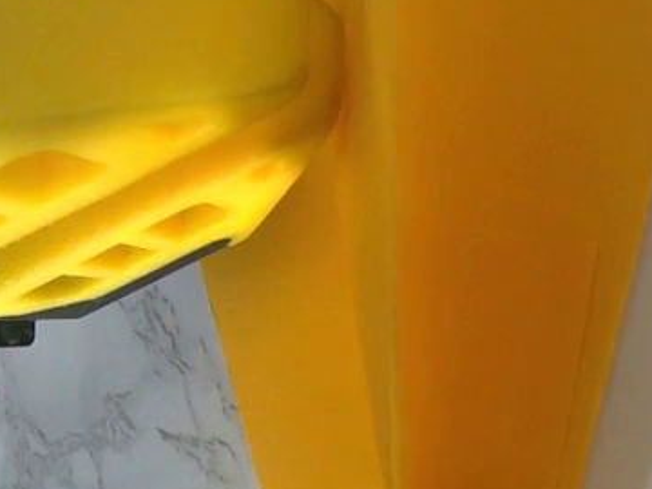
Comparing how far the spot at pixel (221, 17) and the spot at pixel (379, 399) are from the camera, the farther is the spot at pixel (379, 399).
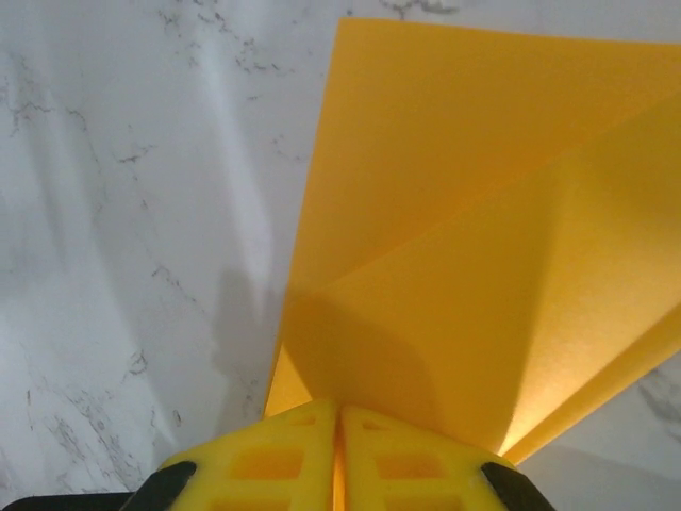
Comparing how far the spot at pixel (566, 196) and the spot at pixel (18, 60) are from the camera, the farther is the spot at pixel (18, 60).
